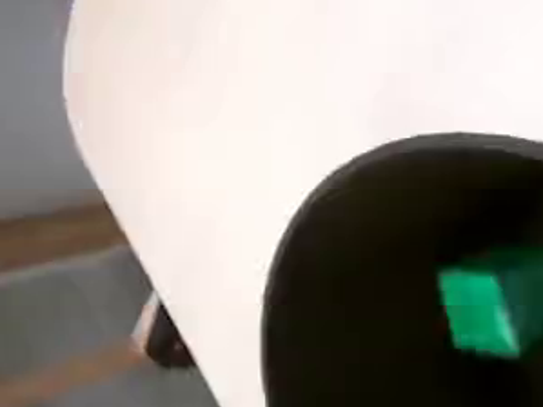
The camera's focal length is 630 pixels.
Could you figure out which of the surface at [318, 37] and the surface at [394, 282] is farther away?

the surface at [318, 37]

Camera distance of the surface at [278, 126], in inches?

11.5 in

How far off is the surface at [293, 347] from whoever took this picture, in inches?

7.3 in

